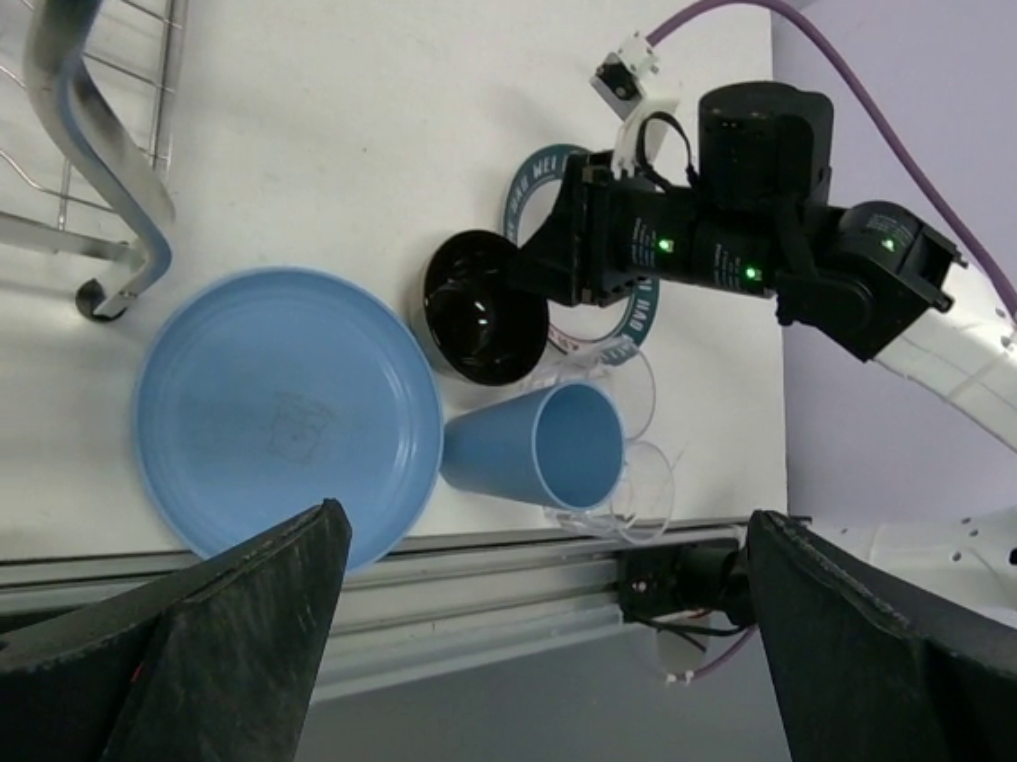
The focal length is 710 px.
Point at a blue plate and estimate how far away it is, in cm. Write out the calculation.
Position in the image: (284, 390)
Edges: (133, 402), (443, 429)
Size in the image = sqrt((443 - 133)^2 + (429 - 402)^2) = 311 px
Physical size ≈ 19.4 cm
Depth = focal length * physical size / size in the image = 710 * 19.4 / 311 = 44.3 cm
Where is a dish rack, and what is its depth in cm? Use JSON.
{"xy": [65, 53], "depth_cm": 16.3}
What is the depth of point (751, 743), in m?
0.82
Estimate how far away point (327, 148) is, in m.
0.49
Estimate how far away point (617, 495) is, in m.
0.68
